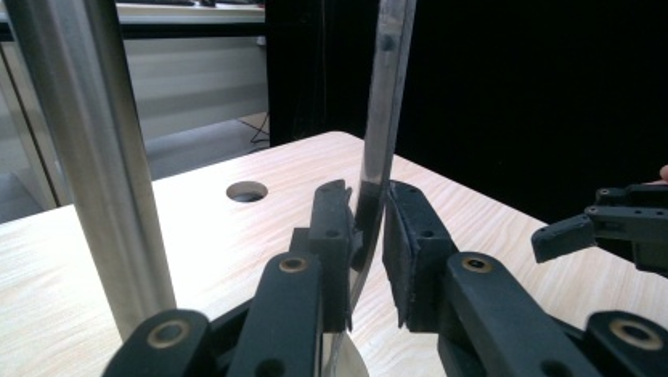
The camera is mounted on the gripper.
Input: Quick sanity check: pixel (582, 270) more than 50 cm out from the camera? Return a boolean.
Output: False
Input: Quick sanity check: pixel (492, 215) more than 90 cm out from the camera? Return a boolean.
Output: False
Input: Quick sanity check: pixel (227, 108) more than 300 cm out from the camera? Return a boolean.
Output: False
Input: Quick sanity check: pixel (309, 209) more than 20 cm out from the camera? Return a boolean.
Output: True
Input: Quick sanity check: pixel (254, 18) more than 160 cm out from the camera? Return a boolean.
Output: False
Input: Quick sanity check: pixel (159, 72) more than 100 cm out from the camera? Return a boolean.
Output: True
